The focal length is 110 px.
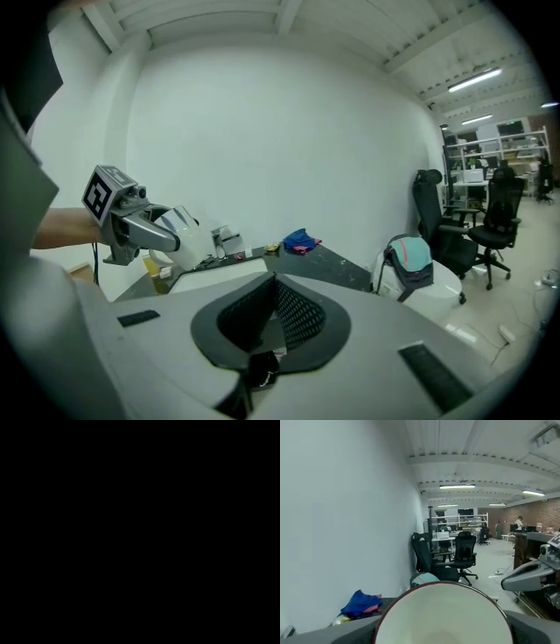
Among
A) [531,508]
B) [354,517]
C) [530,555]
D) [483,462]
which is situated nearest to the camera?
[354,517]

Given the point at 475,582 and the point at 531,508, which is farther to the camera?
the point at 531,508

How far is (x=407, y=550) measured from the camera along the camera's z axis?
1911mm

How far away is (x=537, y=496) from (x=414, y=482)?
5378 millimetres

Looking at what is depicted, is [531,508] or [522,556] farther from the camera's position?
[531,508]

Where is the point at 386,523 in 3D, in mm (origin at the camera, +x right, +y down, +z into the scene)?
(-358, -97, 1227)

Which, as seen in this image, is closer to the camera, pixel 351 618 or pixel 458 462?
pixel 351 618

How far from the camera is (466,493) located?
491.9 centimetres

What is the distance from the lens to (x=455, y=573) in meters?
1.679

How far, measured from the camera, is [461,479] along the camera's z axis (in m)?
3.853

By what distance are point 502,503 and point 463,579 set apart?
15.921 feet

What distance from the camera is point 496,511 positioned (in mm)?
4982

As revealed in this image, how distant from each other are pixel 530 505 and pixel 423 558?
600.2cm

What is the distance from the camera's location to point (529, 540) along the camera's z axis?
964 millimetres

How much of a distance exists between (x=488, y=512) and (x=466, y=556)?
408.1 centimetres

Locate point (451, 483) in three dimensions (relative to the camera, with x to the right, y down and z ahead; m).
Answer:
(1.120, -1.882, 4.149)

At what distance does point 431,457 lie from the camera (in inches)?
98.03

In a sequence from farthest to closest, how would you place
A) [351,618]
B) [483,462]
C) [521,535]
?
[483,462] > [521,535] > [351,618]

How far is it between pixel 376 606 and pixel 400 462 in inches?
83.50

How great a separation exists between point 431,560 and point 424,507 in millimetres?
3773

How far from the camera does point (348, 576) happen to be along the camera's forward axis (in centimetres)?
56.6

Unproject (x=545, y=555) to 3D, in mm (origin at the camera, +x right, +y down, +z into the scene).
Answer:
(246, 29, 134)

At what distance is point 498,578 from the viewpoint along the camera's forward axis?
1.886 m
